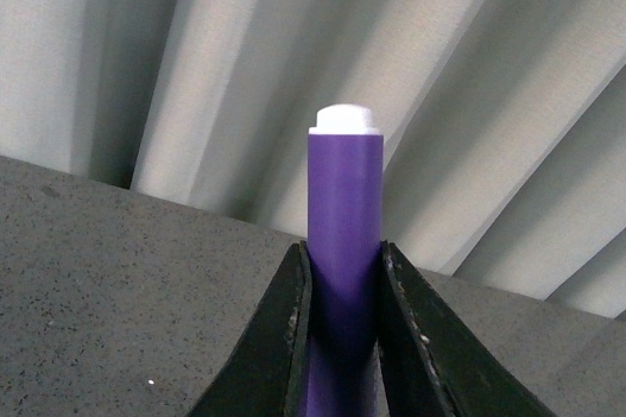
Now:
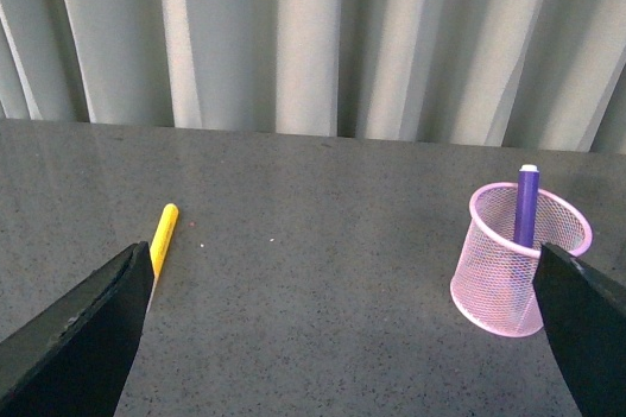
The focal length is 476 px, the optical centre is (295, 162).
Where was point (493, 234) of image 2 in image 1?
out of view
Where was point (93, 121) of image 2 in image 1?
out of view
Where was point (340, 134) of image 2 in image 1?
[98, 173]
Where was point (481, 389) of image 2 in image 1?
out of view
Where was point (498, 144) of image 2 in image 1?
hidden
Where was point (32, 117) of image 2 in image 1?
out of view
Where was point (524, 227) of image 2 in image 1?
out of view
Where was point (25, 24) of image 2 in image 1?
out of view
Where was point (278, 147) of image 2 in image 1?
out of view
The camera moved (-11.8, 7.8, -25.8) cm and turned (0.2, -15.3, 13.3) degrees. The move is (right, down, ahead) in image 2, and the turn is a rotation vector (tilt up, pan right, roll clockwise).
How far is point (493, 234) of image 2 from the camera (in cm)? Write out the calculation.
Same point in image 1: out of view, so can't triangulate
Estimated depth ≈ 34.8 cm
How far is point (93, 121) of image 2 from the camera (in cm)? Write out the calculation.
Same point in image 1: out of view, so can't triangulate
Estimated depth ≈ 68.5 cm
